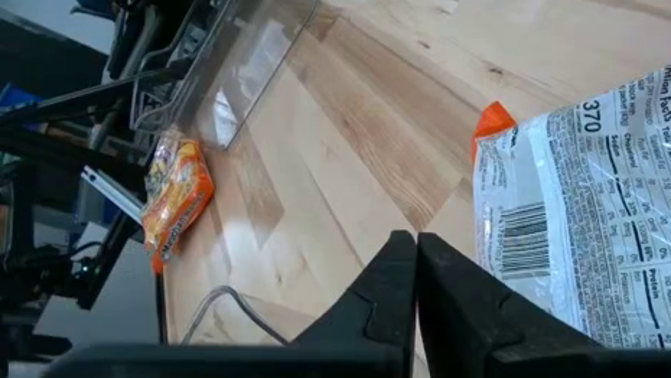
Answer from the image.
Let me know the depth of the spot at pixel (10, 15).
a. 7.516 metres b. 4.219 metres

b.

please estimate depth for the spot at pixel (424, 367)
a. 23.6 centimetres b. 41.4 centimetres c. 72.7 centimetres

a.

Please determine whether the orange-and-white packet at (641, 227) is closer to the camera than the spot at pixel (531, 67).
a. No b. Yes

b.

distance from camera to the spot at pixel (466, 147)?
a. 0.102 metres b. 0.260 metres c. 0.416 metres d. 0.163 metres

b.

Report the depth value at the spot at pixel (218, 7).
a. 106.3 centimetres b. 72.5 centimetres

b.

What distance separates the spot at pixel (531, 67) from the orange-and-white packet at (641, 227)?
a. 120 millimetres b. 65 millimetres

a.

